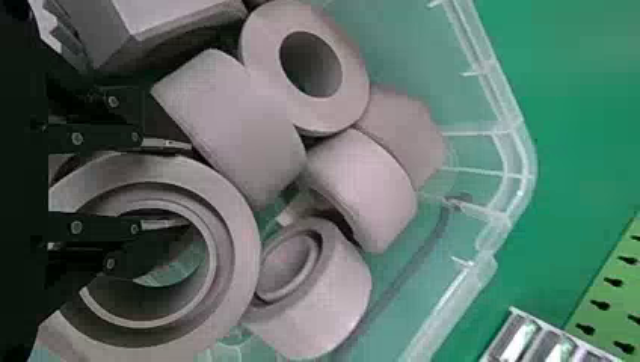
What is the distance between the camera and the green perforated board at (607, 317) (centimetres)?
approximately 52.3 cm
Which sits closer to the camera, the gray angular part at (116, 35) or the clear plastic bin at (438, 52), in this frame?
the gray angular part
